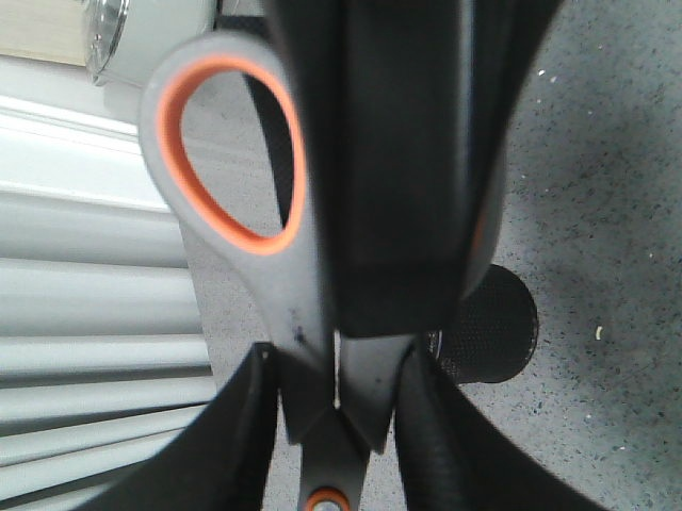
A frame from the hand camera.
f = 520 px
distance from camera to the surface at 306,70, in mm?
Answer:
66 millimeters
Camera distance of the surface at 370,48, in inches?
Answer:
2.5 inches
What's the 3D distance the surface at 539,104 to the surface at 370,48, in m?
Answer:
0.327 meters
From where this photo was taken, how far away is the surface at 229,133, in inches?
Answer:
28.9 inches
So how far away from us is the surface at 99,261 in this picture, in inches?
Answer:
29.6 inches
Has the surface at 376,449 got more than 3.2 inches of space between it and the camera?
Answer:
Yes
